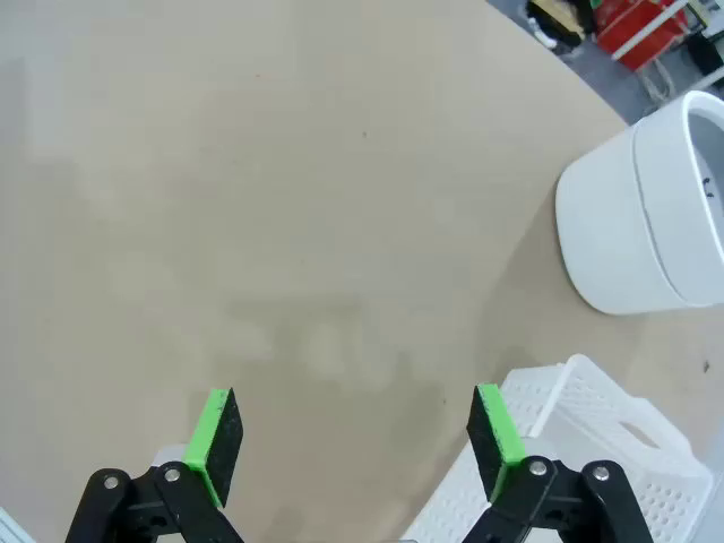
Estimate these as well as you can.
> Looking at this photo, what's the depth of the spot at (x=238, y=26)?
approximately 26.2 centimeters
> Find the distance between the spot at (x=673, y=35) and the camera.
approximately 120.0 centimeters
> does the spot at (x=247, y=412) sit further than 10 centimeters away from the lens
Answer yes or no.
yes
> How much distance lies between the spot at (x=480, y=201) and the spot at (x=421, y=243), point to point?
approximately 5.6 centimeters
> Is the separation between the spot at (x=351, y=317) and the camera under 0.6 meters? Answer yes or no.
yes
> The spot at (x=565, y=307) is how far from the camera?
approximately 28.2 centimeters
